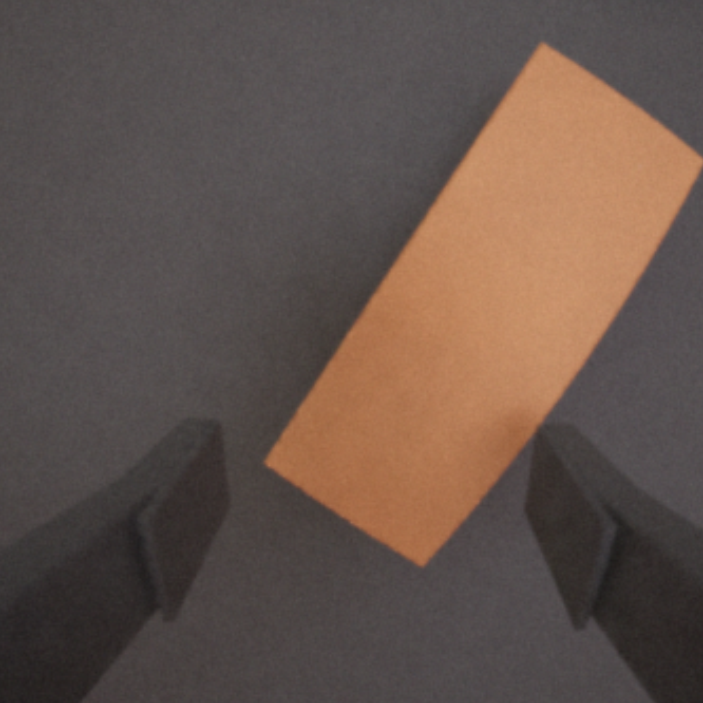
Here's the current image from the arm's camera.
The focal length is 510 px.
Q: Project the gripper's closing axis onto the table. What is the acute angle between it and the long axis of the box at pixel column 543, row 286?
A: Approx. 57 degrees.
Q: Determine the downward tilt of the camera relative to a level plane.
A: Approx. 77 degrees.
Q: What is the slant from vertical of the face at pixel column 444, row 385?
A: Approx. 90 degrees.
